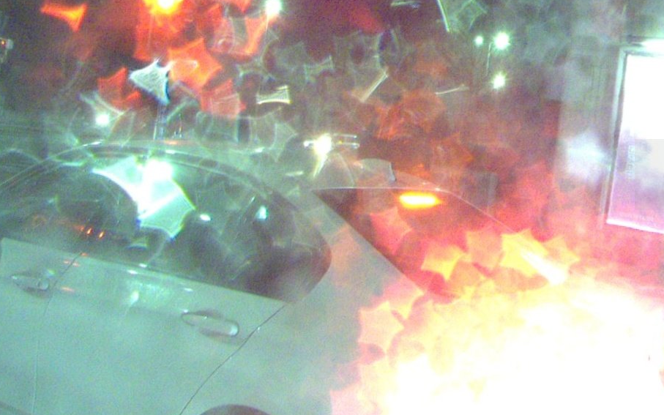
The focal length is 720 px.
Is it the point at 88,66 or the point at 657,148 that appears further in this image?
the point at 88,66

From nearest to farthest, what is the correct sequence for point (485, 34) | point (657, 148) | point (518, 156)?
point (657, 148), point (518, 156), point (485, 34)

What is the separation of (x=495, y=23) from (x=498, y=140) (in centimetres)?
2093

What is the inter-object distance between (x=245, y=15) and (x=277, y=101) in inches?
369

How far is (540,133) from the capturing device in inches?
590

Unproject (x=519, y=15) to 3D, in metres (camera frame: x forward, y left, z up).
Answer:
(35.64, -9.58, 9.45)

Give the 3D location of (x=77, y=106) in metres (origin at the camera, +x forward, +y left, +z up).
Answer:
(52.28, 17.61, 6.91)

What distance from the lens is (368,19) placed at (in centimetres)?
2720

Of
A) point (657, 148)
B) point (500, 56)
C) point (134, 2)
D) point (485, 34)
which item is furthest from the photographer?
point (134, 2)

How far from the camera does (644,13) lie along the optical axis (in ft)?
33.6

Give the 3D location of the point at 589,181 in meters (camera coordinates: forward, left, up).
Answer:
(10.79, -3.97, 0.38)

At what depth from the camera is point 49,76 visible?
166ft

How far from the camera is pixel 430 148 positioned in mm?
17020

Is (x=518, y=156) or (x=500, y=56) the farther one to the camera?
(x=500, y=56)

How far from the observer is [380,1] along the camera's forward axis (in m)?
30.2

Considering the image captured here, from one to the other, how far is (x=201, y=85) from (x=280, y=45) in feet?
216

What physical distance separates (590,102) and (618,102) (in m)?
0.48

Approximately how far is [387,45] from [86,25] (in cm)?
2213

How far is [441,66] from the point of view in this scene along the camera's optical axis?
3739cm

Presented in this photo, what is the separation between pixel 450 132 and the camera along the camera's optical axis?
16906 millimetres

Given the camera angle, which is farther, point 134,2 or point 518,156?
point 134,2

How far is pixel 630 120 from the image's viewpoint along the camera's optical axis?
10.3 m

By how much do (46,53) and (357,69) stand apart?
99.5ft
